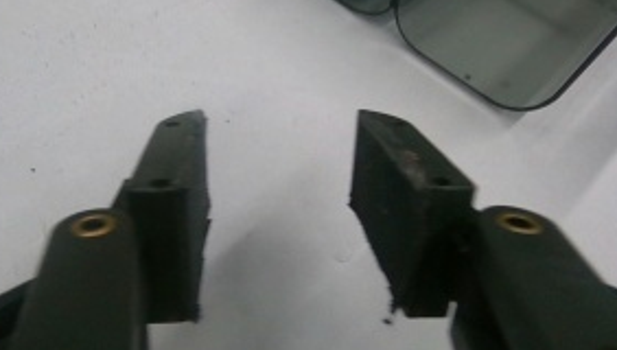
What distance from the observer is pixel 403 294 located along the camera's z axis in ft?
0.274

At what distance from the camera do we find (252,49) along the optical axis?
160 mm

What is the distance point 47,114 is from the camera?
12.8 cm

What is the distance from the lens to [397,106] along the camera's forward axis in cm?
15.8

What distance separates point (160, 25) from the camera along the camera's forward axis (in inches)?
6.23

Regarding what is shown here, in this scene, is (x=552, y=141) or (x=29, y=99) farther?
(x=552, y=141)

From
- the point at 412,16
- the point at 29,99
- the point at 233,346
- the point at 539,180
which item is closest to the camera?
the point at 233,346

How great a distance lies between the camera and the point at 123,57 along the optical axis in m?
0.146

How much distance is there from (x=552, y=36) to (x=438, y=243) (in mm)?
149

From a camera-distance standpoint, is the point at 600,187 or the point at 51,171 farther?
the point at 600,187

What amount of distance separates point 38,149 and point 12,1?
6.7 centimetres

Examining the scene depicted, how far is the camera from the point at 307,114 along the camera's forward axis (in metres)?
0.148

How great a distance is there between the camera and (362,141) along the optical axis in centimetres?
10.0

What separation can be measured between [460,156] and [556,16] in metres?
0.093

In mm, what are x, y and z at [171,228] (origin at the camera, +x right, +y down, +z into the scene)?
(-23, 9, 76)

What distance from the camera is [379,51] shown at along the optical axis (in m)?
0.171

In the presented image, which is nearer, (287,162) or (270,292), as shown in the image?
(270,292)

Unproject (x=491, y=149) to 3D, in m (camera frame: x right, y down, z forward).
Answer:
(0.056, -0.008, 0.155)

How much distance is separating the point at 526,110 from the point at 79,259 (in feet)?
0.470

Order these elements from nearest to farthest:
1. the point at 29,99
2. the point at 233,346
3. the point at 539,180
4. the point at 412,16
the point at 233,346
the point at 29,99
the point at 539,180
the point at 412,16

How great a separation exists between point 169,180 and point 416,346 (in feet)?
0.236

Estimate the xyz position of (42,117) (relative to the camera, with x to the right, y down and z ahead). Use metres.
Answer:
(-0.076, -0.017, 0.128)

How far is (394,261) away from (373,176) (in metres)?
0.017
